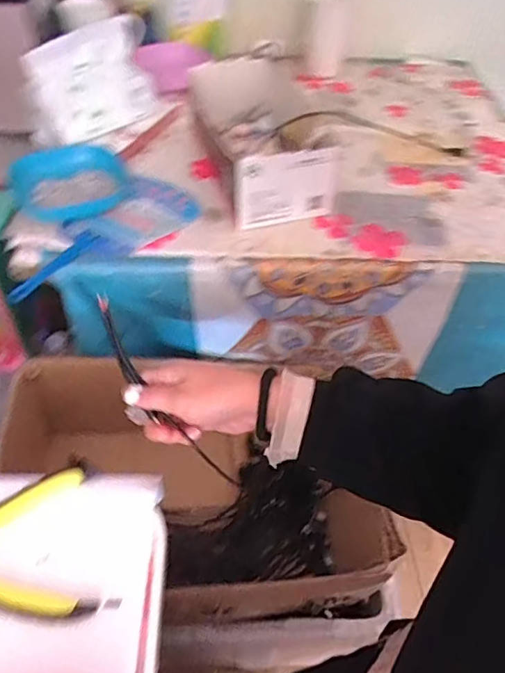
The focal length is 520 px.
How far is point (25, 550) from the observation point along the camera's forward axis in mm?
399

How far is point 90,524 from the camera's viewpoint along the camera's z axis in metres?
0.419

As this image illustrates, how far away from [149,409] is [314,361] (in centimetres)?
32.7

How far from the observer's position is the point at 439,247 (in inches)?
24.57

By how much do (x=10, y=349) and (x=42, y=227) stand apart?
29.3 cm

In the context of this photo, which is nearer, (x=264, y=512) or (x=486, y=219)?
(x=486, y=219)

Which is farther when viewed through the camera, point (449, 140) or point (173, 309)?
point (449, 140)

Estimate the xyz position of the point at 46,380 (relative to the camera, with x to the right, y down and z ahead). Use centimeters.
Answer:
(-26.2, 5.6, 67.2)

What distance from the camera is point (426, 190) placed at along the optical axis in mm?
702

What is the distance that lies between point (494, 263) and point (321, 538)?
0.439 m

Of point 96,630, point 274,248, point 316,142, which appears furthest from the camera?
point 316,142

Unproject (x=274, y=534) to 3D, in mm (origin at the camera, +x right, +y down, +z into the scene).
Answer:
(31, 280, 738)

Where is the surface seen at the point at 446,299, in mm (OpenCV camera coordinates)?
(239, -46, 644)

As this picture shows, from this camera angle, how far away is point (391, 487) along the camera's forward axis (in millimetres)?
427

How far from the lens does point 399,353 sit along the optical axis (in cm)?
72.7

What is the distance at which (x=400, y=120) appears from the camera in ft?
2.623

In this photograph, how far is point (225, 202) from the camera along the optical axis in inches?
25.78

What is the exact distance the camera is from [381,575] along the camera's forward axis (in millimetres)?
590

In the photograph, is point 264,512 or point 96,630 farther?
point 264,512

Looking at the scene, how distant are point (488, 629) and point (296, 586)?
0.305m

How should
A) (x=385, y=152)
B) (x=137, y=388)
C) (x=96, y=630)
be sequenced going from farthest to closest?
(x=385, y=152), (x=137, y=388), (x=96, y=630)

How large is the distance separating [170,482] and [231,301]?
0.347 metres

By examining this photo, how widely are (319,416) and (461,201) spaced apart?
1.350 feet
